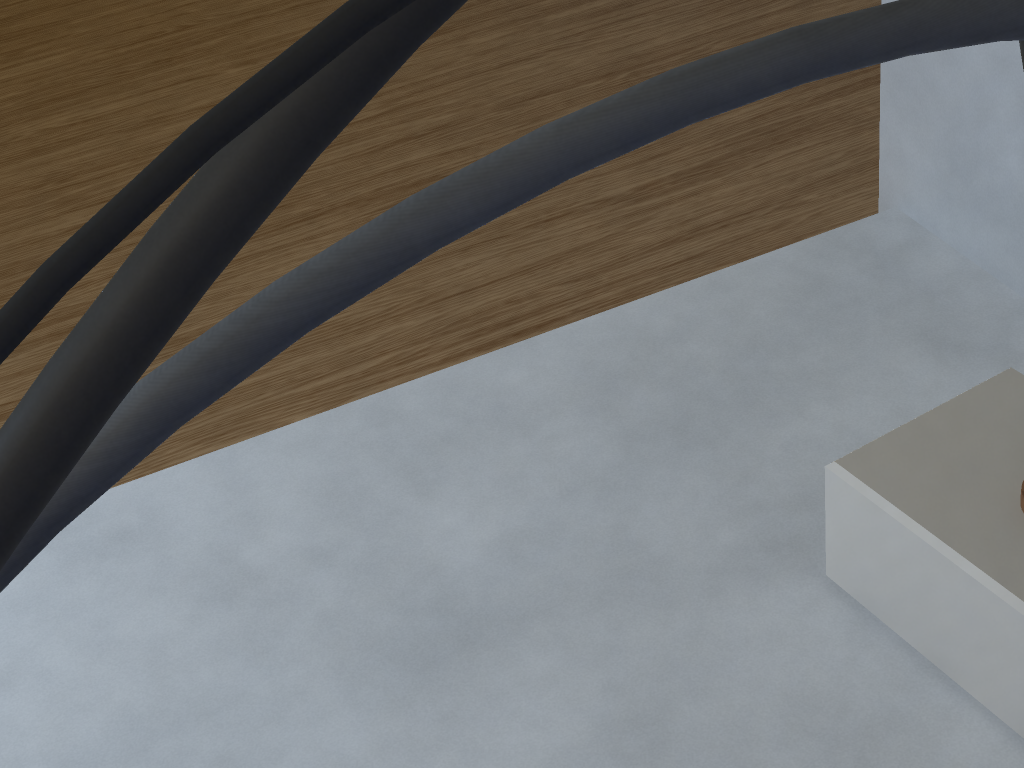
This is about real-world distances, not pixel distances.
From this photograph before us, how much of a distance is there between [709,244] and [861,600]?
1465 mm

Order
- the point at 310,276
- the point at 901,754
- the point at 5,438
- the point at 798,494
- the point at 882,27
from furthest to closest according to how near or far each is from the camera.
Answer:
the point at 798,494, the point at 901,754, the point at 882,27, the point at 310,276, the point at 5,438

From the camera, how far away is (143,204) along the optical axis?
17.4 centimetres

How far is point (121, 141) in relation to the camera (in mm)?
2349

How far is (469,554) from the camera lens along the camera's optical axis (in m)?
0.51

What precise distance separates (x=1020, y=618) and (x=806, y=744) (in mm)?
70

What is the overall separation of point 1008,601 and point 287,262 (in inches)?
65.64

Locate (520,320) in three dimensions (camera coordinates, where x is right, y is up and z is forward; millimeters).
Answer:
(10, 75, 1825)

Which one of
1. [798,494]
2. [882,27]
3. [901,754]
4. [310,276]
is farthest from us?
[798,494]

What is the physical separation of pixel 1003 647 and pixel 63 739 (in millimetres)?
273

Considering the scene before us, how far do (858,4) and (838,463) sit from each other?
209.4 cm

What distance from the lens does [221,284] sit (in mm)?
1977

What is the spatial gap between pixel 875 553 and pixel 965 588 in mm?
37

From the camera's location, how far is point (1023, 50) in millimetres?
333

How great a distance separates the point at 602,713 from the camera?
44.7cm

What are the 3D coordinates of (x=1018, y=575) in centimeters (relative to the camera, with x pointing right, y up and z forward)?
(13.2, -5.0, 40.4)

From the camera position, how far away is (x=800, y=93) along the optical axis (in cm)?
219.2

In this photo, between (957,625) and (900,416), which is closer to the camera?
(957,625)

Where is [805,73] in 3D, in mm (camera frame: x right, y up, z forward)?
(52, 55, 275)

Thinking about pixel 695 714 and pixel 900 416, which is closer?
pixel 695 714

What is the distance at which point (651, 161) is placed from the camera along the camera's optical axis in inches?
82.27

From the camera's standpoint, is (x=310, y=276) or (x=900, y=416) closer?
(x=310, y=276)

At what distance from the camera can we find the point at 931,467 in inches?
17.41
